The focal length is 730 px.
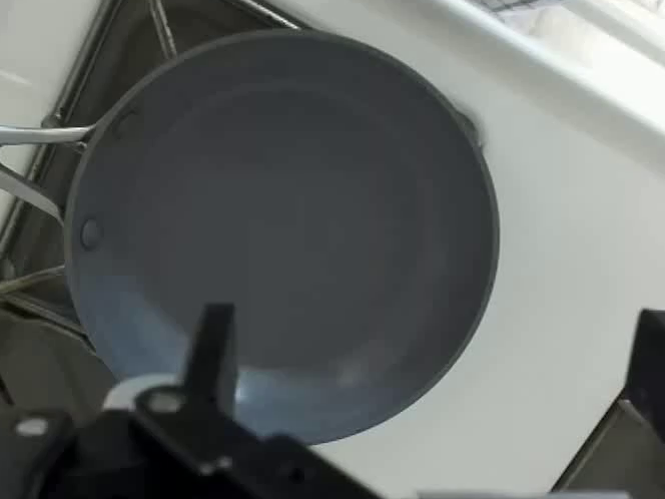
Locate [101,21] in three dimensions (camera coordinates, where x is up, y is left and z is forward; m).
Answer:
(0.106, 0.108, 0.338)

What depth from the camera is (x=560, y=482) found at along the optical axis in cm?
44.0

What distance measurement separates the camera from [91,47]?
1.116ft

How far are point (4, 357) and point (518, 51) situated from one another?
0.31 m

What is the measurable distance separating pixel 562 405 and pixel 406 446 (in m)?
0.09

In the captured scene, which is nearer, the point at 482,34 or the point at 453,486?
the point at 482,34

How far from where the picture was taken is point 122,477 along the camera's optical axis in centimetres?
11.0

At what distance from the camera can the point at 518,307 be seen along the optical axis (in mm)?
401

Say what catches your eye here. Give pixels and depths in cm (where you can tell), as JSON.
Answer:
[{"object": "grey frying pan", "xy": [288, 221]}, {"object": "white stove", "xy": [550, 221], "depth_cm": 38.9}]

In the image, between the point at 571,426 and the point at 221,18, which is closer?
the point at 221,18

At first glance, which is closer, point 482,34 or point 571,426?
point 482,34

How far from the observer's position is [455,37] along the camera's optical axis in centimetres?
35.7

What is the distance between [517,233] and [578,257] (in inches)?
1.44

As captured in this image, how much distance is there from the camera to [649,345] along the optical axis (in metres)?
0.15

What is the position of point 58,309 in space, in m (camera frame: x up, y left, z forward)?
(-0.032, 0.148, 0.389)

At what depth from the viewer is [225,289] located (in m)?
0.32

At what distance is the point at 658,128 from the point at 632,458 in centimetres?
19.1

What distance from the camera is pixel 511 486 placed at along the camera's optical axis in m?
0.43
